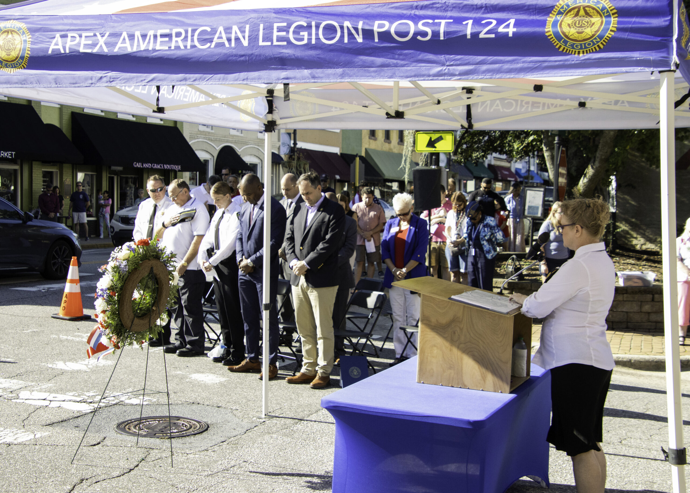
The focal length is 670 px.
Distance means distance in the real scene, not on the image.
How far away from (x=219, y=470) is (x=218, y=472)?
0.04 m

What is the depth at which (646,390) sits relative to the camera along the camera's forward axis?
7.25m

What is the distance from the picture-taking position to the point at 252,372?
7.34m

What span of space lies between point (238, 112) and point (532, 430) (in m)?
4.94

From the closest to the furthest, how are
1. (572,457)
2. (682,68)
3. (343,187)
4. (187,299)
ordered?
(682,68) < (572,457) < (187,299) < (343,187)

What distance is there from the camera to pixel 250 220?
7.23 meters

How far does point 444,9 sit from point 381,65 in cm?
45

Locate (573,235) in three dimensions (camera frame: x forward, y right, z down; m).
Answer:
(3.94, 1.34, -0.06)

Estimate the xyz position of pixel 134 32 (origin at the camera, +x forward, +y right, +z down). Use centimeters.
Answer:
(411, -129, -131)

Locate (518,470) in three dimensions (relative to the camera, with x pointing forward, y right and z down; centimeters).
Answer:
(412, 107, 137)

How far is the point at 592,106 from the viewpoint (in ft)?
21.3

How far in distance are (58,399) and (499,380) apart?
163 inches

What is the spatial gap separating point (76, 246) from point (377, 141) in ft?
97.1

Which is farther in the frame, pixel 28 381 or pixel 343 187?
pixel 343 187

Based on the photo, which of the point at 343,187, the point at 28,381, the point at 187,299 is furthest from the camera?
the point at 343,187

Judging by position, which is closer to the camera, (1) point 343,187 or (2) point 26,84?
(2) point 26,84

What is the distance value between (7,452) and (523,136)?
643 inches

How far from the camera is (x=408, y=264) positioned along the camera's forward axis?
25.5ft

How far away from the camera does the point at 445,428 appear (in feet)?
11.3

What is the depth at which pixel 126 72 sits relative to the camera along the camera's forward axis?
13.5 ft

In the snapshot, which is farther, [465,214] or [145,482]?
[465,214]

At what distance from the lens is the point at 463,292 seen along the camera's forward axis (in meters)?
4.21

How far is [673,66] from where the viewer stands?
10.9 feet
